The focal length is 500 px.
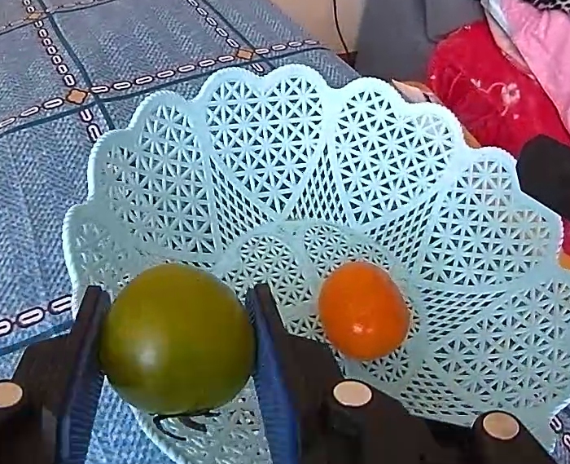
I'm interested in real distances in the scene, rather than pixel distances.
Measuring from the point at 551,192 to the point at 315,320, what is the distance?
0.118 metres

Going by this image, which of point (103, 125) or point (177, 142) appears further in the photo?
point (103, 125)

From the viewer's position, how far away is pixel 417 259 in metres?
0.254

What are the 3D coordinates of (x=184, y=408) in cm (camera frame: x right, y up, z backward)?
(-2.0, -3.9, -10.4)

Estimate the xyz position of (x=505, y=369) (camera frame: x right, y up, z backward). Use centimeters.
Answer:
(9.7, -6.0, -19.6)

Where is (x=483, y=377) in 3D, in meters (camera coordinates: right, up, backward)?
(0.088, -0.064, -0.200)

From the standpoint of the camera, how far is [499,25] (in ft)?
3.943

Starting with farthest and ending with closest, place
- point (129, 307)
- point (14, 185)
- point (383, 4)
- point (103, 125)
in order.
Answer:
point (383, 4), point (103, 125), point (14, 185), point (129, 307)

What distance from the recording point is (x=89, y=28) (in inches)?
12.91

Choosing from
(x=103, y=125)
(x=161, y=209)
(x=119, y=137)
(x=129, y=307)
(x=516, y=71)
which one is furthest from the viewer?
(x=516, y=71)

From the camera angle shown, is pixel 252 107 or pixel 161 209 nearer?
pixel 161 209

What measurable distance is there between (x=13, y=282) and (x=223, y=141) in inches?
4.83

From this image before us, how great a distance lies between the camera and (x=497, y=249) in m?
0.238

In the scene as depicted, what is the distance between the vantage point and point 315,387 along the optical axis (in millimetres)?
89

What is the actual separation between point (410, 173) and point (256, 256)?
0.097 m

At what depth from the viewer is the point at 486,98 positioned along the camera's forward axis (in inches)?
48.92

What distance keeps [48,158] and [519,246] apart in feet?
0.831

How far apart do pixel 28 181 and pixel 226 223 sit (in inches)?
4.35

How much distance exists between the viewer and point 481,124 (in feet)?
4.111

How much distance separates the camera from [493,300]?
0.226 m

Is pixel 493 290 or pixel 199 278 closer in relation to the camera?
pixel 199 278

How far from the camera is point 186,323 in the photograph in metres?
0.101

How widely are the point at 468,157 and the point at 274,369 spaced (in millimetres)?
198
